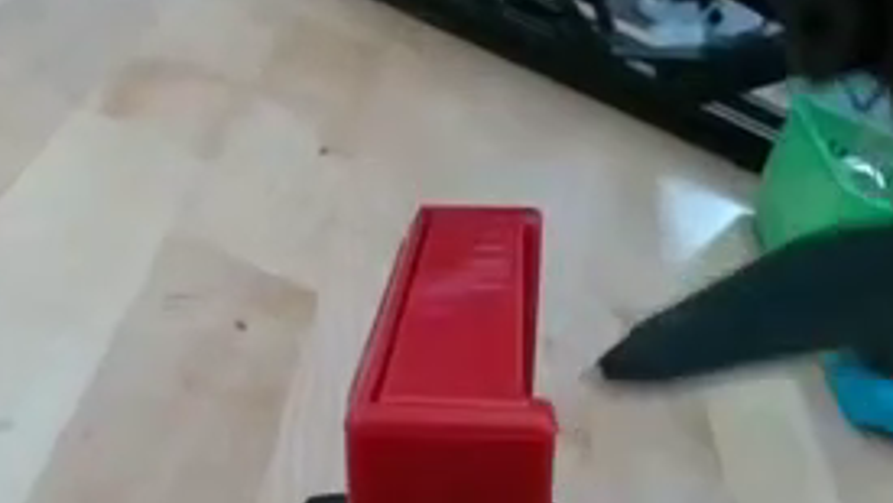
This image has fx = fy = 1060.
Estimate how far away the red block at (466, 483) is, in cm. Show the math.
Actual span: about 1.4 cm
Opposite edges: (349, 483), (550, 483)
Span in pixels = 550 - 349 = 201 px
Distance from the camera = focal length * actual span / span in pixels = 1060 * 1.4 / 201 = 7.4 cm
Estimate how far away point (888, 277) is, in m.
0.13
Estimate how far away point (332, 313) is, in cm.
30.9
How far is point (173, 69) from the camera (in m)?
0.39
